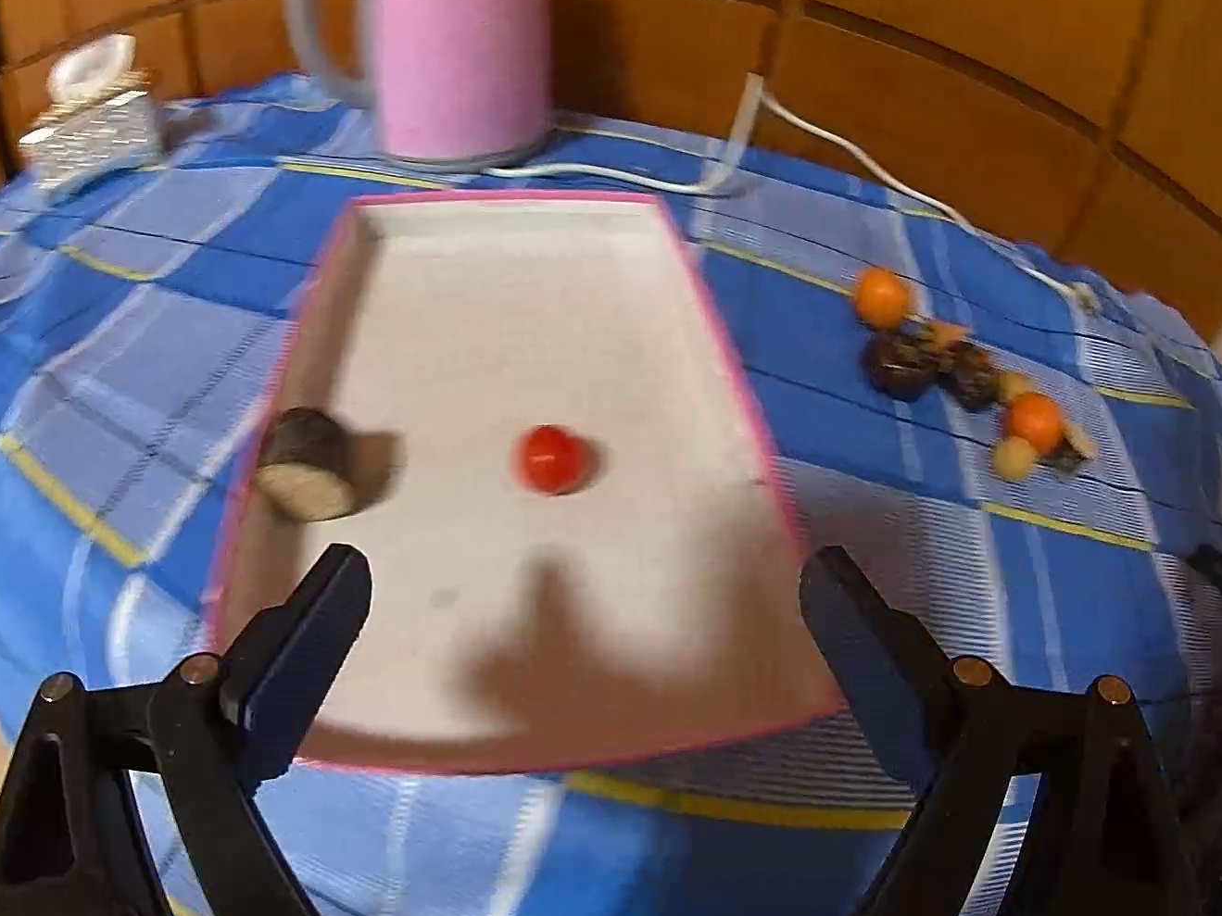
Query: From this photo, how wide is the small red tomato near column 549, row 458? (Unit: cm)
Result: about 2.6 centimeters
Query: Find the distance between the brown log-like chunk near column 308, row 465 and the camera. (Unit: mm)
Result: about 176 millimeters
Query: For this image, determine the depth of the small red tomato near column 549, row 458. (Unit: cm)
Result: about 20.1 centimeters
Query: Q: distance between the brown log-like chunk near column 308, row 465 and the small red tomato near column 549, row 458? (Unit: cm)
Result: about 8.5 centimeters
